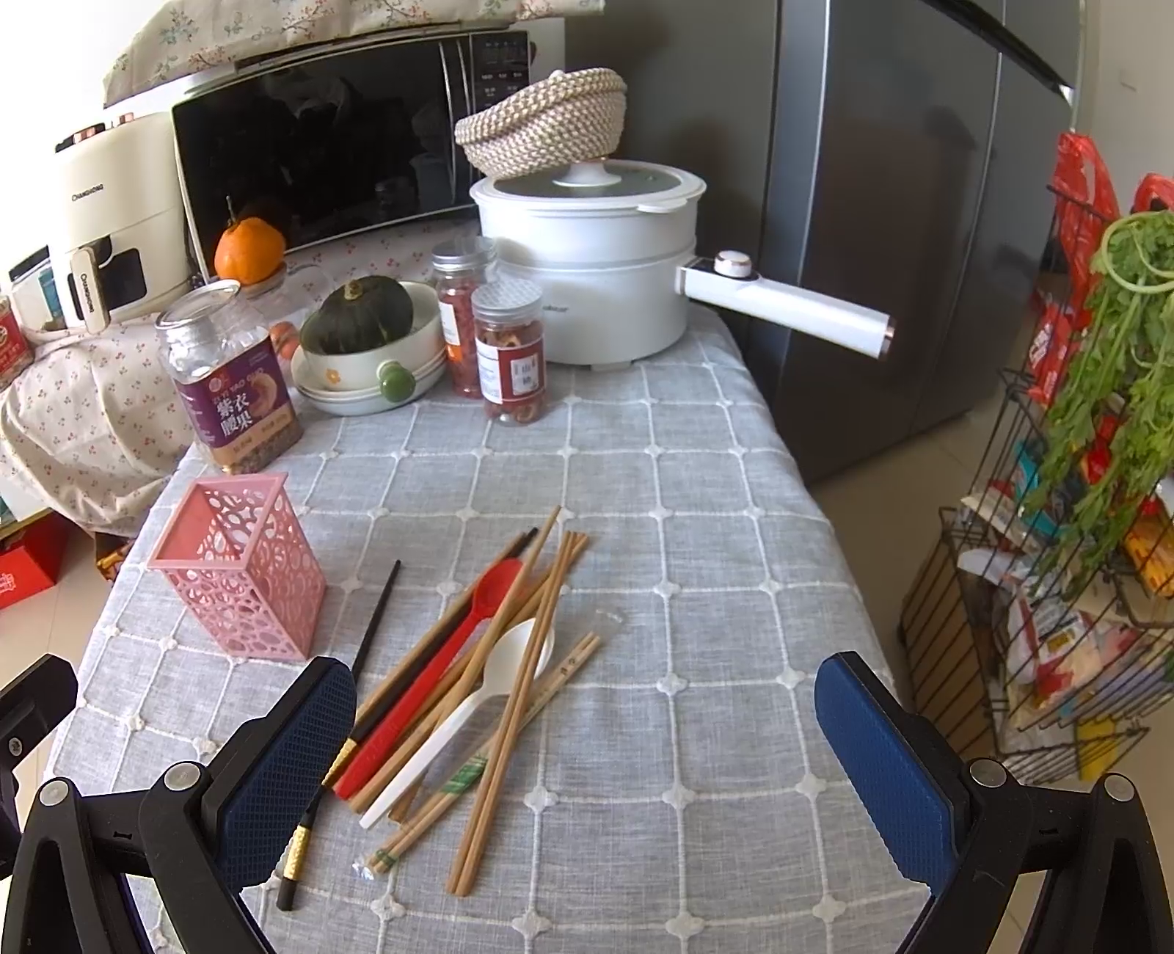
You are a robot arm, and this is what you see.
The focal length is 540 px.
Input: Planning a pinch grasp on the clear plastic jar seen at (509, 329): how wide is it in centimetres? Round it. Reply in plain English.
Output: Looks like 6 cm.
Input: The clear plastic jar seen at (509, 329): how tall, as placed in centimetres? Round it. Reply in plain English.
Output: It's 12 cm tall.
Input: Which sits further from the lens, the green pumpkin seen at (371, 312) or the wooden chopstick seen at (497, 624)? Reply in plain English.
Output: My answer is the green pumpkin.
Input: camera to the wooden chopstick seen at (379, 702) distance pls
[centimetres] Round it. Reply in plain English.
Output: Estimated at 28 cm.
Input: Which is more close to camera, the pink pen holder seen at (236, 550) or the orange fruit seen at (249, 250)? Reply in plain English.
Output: Pretty sure it's the pink pen holder.
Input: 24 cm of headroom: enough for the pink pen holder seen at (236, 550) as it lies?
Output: yep
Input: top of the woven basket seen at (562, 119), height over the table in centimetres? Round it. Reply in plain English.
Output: Its top is 29 cm up.
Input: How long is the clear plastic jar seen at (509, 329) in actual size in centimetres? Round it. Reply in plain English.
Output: Estimated 13 cm.
